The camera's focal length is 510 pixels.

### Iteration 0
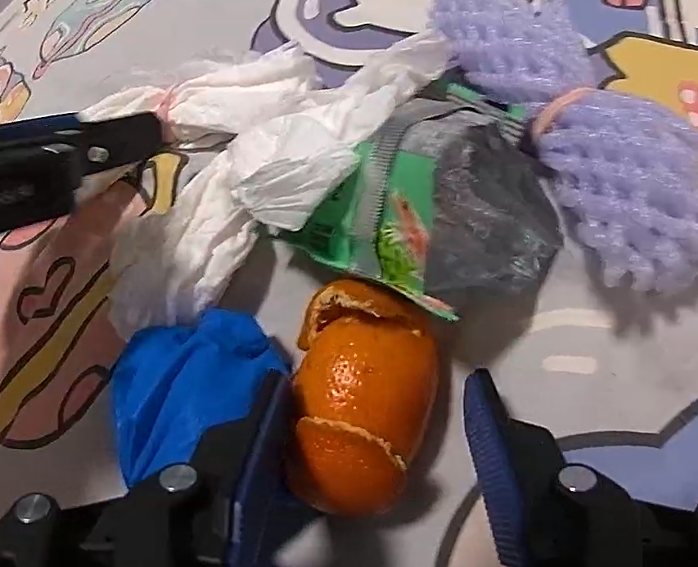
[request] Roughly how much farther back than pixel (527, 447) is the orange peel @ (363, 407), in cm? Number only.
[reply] 2.3
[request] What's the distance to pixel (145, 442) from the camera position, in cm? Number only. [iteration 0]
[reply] 12.9
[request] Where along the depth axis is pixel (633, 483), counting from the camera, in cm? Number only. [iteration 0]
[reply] 11.1

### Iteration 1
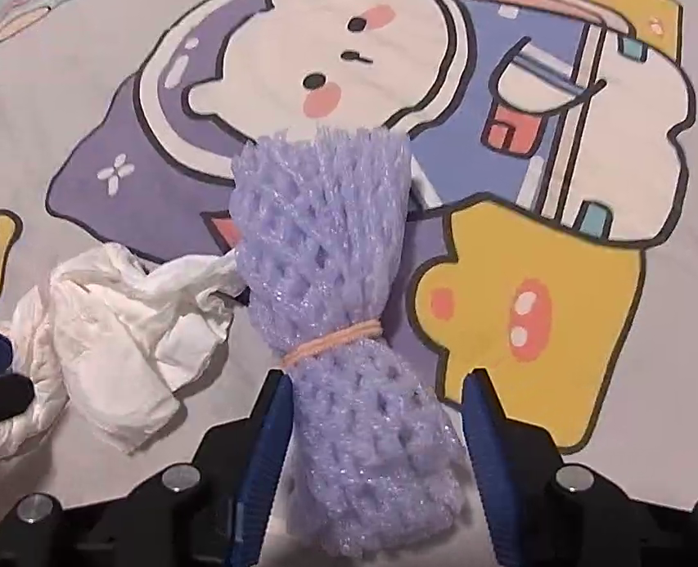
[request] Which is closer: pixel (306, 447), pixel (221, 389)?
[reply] pixel (306, 447)
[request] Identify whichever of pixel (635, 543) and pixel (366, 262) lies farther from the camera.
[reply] pixel (366, 262)

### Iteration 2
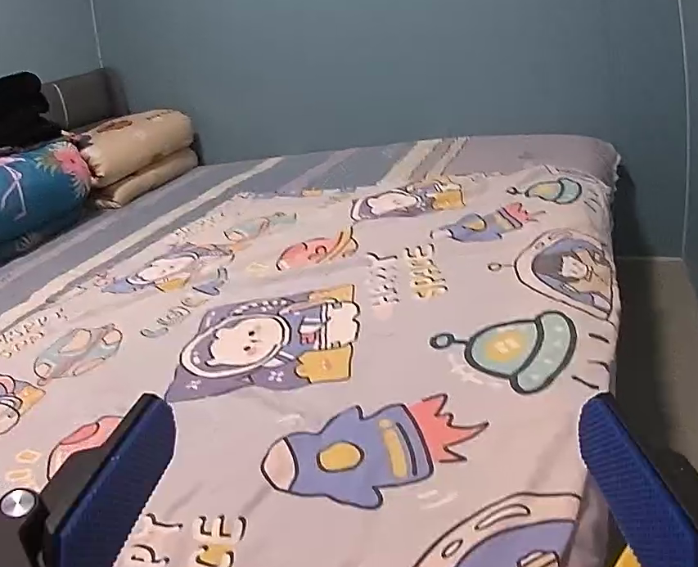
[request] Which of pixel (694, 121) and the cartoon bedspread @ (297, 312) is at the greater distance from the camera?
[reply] pixel (694, 121)
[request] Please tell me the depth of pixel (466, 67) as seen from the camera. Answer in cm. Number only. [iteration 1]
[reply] 19.7
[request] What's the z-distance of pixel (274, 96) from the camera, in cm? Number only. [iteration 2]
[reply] 202.4
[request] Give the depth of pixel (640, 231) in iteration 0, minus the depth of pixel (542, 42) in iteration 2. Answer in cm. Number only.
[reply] -136.7
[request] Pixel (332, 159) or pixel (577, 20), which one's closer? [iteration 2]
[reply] pixel (577, 20)
